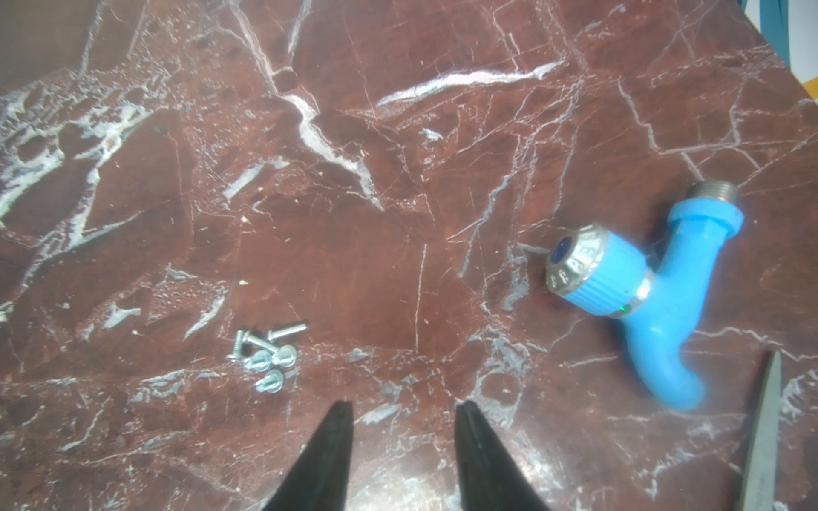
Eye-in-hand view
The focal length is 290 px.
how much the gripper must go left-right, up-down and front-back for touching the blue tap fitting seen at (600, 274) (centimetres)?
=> Right by 9.0 cm, up by 2.0 cm, forward by 5.2 cm.
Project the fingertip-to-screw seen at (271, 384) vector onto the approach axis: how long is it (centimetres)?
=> 5.4 cm.
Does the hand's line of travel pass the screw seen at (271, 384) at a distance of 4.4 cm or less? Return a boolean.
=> False
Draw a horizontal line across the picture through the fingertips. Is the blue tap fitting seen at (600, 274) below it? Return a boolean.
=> False.
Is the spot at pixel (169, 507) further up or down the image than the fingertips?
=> Down.
